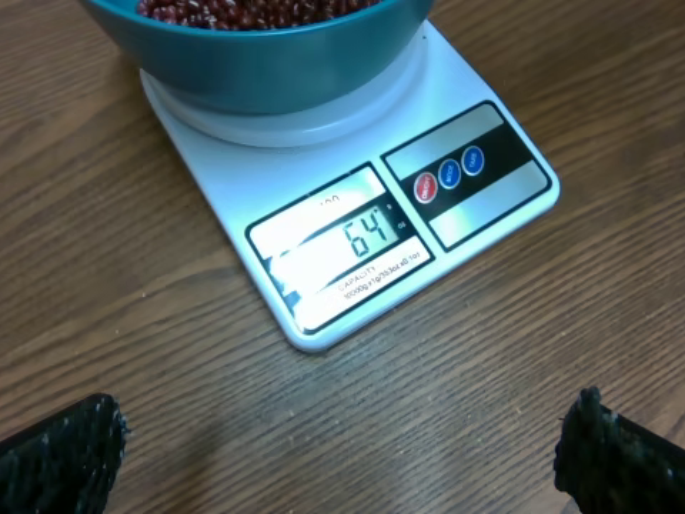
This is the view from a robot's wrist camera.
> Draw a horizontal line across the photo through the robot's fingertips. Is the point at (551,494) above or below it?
In the photo, the point at (551,494) is below the robot's fingertips.
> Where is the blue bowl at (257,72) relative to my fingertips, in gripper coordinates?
Using the gripper's own axes, the move from the fingertips to the blue bowl at (257,72) is 1.2 in to the left, 2.4 in up and 3.9 in forward.
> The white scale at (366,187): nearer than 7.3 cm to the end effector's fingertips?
No.
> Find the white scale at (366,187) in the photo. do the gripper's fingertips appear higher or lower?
The gripper's fingertips are lower in the photo.
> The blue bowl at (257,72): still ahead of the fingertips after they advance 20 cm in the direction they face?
No.
